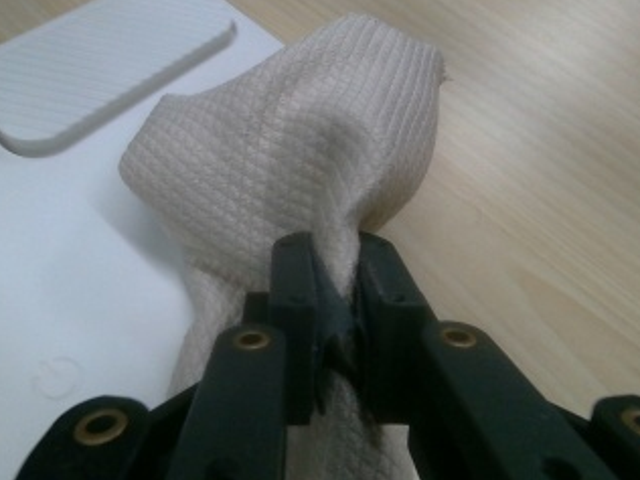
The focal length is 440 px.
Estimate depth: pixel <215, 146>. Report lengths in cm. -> Approximately 9.5 centimetres
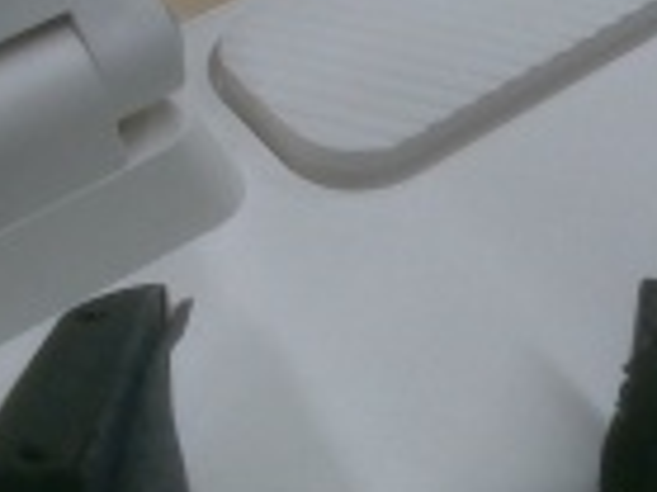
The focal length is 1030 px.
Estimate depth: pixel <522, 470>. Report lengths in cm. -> Approximately 10.7 centimetres
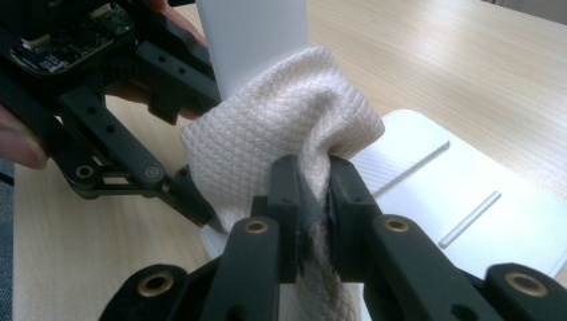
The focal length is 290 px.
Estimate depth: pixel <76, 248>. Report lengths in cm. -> Approximately 15.4 centimetres
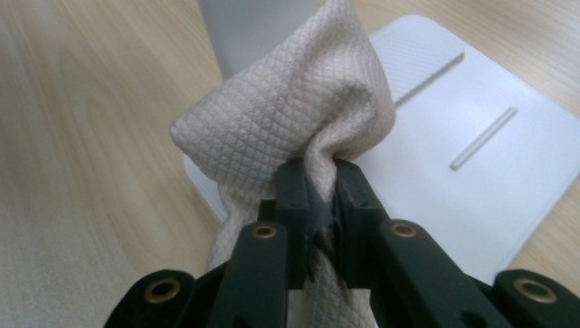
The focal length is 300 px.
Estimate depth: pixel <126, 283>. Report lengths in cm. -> Approximately 11.7 centimetres
